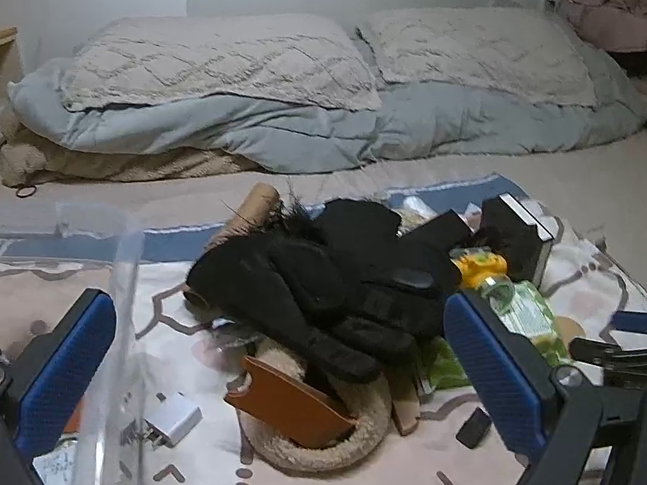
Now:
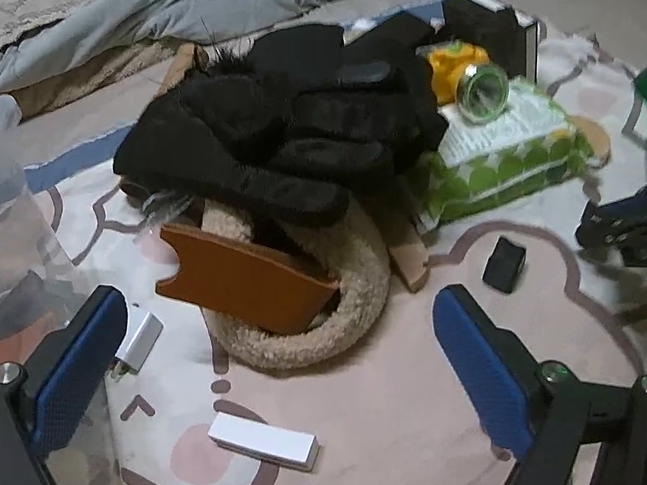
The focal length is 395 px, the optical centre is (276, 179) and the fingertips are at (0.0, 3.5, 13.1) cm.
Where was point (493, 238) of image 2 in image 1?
[471, 407]
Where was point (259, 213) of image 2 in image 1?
[312, 362]
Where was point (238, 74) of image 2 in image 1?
[313, 242]
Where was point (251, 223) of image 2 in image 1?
[306, 367]
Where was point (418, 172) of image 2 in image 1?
[429, 349]
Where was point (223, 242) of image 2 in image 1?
[287, 379]
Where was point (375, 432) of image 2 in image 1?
out of view
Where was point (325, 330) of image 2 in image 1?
[337, 450]
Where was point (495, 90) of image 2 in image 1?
[504, 298]
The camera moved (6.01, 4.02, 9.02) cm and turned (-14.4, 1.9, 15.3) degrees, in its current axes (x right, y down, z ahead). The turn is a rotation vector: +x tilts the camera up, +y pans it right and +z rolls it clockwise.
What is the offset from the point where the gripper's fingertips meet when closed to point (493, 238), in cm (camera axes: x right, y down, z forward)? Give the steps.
In image 1: (471, 407)
Lens distortion: too large to triangulate
Estimated depth ≈ 27.2 cm
Right of the camera ≈ 16.9 cm
Down from the camera ≈ 4.6 cm
From the fingertips = (right, down, depth) - fingertips = (16.9, 4.6, 27.2) - (0.0, 3.5, 13.1) = (16.9, 1.1, 14.1) cm
If I closed now, would that point be between the fingertips? no
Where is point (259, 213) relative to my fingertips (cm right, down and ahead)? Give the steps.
In image 1: (312, 362)
Lens distortion: too large to triangulate
Estimated depth ≈ 23.6 cm
Right of the camera = (x - centre x) · depth / focal length = (259 - 276) · 23.6 / 395 = -1.0 cm
Down from the camera = (y - centre y) · depth / focal length = (213 - 179) · 23.6 / 395 = 2.0 cm
From the fingertips = (right, down, depth) - fingertips = (-1.0, 2.0, 23.6) - (0.0, 3.5, 13.1) = (-1.0, -1.5, 10.5) cm
If I closed now, would that point be between the fingertips? no
